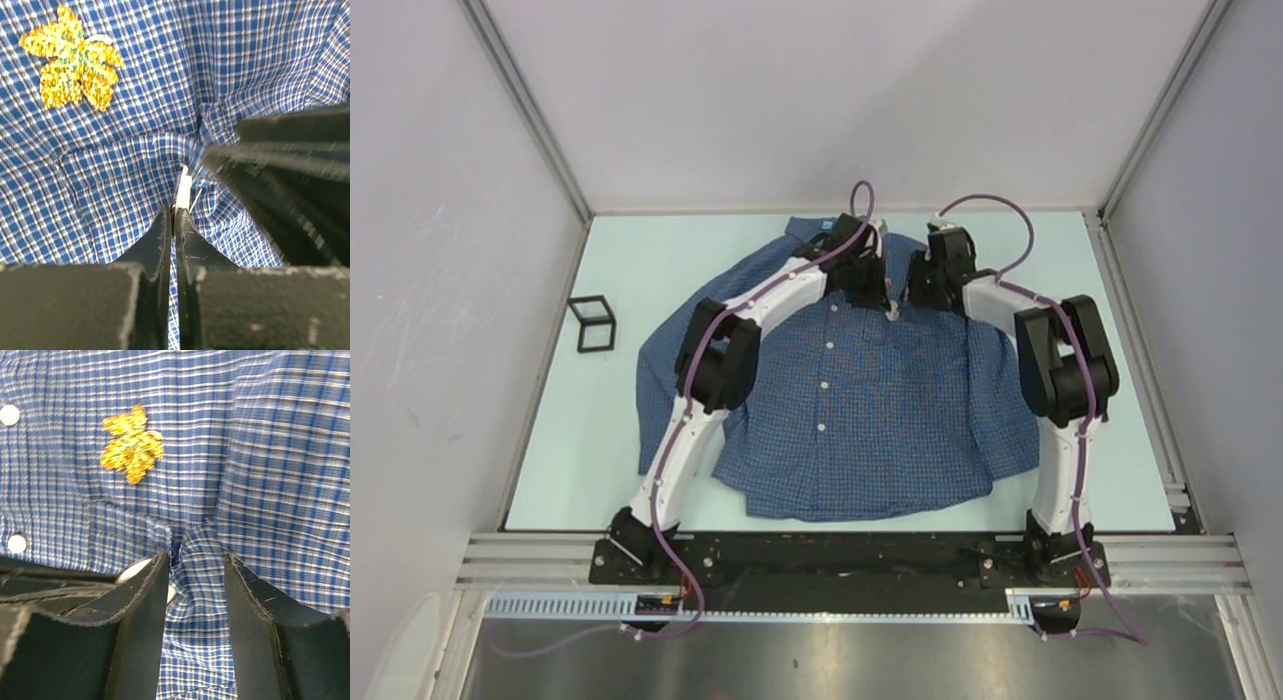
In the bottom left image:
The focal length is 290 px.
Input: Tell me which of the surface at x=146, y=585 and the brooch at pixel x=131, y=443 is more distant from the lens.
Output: the brooch at pixel x=131, y=443
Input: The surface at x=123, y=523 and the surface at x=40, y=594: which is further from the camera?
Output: the surface at x=123, y=523
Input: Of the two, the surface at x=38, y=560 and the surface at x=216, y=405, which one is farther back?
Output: the surface at x=38, y=560
